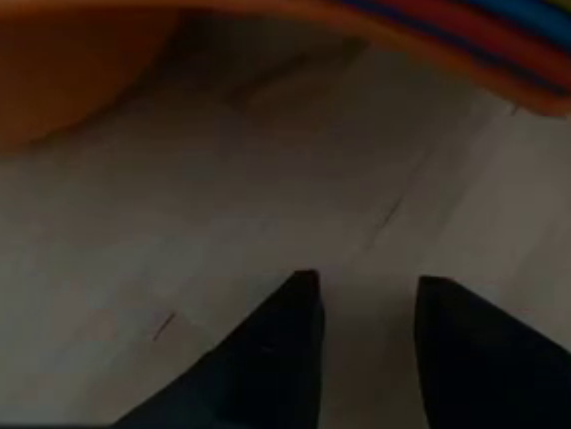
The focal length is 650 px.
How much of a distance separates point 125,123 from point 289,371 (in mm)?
58

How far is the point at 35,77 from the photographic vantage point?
86mm

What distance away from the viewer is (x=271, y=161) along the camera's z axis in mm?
110

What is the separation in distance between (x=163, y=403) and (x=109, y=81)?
5.6 cm

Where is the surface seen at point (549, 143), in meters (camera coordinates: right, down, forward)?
(0.046, -0.012, 0.109)

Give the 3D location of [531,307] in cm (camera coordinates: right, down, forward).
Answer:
(4.0, 1.5, 10.4)

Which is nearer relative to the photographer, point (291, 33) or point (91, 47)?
point (91, 47)

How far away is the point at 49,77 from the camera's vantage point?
88 mm

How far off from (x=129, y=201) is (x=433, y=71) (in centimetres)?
5.7

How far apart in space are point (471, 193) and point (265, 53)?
1.70 inches

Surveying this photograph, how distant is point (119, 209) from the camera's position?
0.108 metres

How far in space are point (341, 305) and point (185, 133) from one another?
39 mm

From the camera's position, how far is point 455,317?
0.284 ft

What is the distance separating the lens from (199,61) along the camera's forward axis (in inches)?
4.45

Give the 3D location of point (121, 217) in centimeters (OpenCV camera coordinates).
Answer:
(-2.7, 0.0, 10.7)

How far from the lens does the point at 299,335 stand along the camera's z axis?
3.20 inches

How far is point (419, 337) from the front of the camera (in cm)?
10.1

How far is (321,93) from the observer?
0.367 feet

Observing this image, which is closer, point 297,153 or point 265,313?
point 265,313

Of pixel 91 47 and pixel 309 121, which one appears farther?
pixel 309 121

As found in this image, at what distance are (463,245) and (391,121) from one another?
0.080ft
